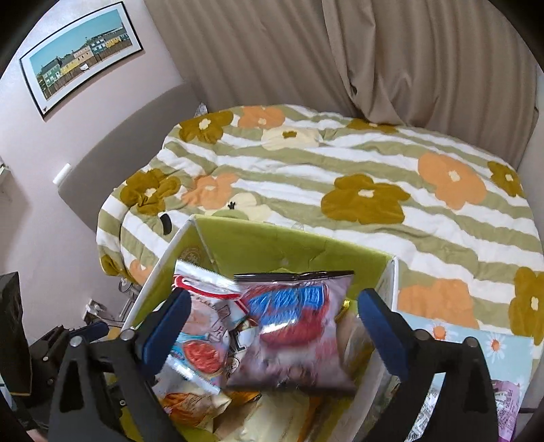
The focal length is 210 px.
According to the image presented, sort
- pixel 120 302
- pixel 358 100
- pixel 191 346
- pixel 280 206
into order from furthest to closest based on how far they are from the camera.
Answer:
pixel 120 302, pixel 358 100, pixel 280 206, pixel 191 346

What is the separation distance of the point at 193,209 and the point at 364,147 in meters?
0.699

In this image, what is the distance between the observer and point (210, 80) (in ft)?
3.656

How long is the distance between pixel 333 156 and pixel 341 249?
0.626 meters

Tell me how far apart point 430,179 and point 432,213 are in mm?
154

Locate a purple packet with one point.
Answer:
[506, 397]

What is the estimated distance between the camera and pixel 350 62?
69.4cm

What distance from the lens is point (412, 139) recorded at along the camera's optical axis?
26.31 inches

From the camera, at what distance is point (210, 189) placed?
0.824 m

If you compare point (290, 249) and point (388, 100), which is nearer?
point (290, 249)

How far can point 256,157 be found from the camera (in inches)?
32.72

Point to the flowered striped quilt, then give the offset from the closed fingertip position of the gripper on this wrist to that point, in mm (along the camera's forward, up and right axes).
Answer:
(340, 170), offset (554, 253, 235)

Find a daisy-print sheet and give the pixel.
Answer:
(512, 358)

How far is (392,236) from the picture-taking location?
0.480m

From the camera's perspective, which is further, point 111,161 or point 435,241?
point 111,161

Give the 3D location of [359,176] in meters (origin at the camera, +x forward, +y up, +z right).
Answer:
(0.632, 0.182, 0.288)

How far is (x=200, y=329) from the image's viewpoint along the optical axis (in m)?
0.168

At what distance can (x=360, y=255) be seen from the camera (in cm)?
19.1

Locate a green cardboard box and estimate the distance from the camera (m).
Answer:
(272, 244), 0.234 m

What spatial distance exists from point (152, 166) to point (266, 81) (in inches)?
33.18

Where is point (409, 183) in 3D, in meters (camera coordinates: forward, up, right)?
(0.566, 0.161, 0.449)

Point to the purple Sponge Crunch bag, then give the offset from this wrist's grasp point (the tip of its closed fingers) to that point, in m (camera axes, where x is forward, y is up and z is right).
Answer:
(295,323), offset (0.026, -0.036, 0.017)
